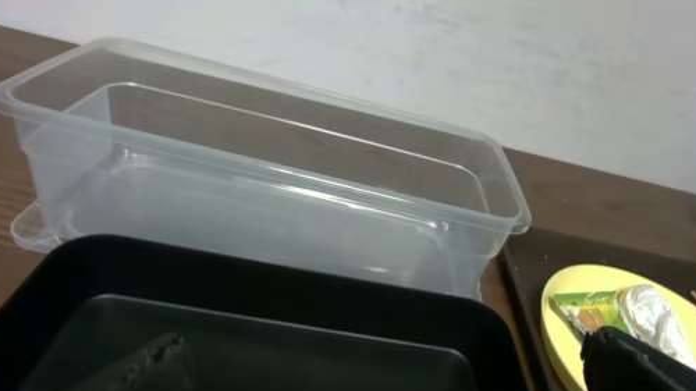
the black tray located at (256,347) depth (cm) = 27.5
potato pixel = not found
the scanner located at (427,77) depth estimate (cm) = not found
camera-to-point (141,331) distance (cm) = 26.8
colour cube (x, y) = not in the image
